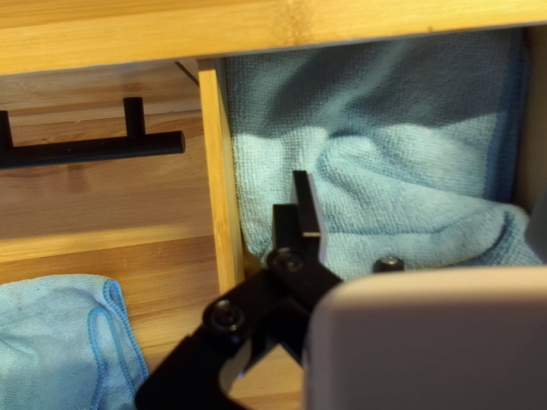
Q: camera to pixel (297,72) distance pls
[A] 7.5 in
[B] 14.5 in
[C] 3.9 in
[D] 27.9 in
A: A
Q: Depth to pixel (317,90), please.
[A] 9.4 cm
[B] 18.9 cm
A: B
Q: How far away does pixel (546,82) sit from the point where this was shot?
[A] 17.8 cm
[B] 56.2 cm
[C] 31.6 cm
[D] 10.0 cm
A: A
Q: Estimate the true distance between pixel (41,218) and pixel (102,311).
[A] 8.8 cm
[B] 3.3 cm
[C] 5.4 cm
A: A
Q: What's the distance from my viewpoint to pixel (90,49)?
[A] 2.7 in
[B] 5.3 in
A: B
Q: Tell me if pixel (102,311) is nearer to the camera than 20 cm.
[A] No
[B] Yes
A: A
